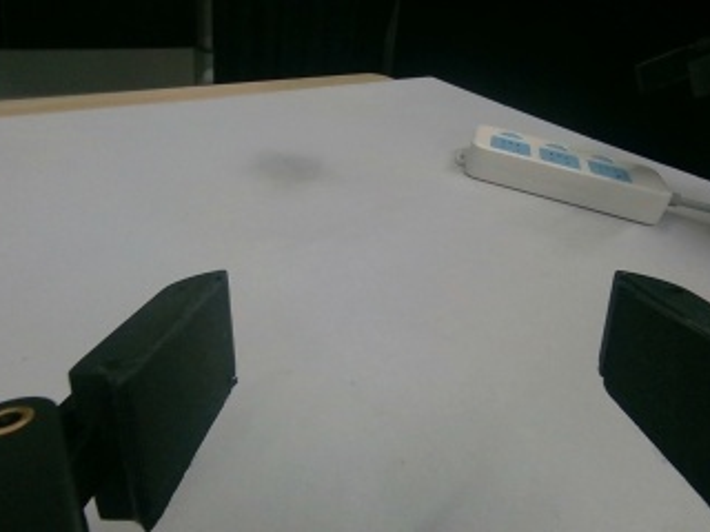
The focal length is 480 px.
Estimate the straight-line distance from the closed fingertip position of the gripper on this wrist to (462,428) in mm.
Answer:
98

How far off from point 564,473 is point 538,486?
0.046 feet

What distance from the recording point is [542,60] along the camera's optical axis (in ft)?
3.511

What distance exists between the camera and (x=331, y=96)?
21.34 inches

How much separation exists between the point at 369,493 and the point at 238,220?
0.600 ft

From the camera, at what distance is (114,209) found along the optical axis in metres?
0.280

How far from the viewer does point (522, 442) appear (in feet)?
0.606

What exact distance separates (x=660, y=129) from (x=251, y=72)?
161.6cm

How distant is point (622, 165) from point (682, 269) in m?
0.122

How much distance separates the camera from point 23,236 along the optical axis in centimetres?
24.7

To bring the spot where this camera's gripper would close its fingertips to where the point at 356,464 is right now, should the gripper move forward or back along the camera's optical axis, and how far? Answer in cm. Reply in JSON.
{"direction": "forward", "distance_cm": 5.5}

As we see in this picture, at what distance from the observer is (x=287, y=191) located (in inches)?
13.08

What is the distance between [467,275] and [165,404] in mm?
227

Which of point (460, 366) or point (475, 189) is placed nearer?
point (460, 366)

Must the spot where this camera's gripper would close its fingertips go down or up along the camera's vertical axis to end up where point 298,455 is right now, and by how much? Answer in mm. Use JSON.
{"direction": "down", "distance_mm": 59}

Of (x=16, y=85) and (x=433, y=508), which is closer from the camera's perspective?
(x=433, y=508)

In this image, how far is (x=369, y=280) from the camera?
0.850 ft

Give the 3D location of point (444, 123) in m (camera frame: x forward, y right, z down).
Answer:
(0.527, 0.100, -0.158)

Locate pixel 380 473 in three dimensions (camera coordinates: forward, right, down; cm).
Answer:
(16.5, 0.9, 7.2)

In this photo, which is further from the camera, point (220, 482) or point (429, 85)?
point (429, 85)

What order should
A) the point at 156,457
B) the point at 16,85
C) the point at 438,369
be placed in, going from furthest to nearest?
the point at 16,85, the point at 438,369, the point at 156,457

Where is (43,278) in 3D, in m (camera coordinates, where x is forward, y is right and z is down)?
(0.223, -0.142, 0.006)

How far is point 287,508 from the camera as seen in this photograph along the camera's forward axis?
0.151m

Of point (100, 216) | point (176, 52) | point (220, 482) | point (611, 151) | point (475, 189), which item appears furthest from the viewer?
point (176, 52)

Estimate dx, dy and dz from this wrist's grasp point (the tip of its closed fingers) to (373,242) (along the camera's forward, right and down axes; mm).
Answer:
(182, -3, -21)

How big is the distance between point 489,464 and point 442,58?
1377mm

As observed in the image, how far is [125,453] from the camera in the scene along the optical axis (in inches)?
2.53
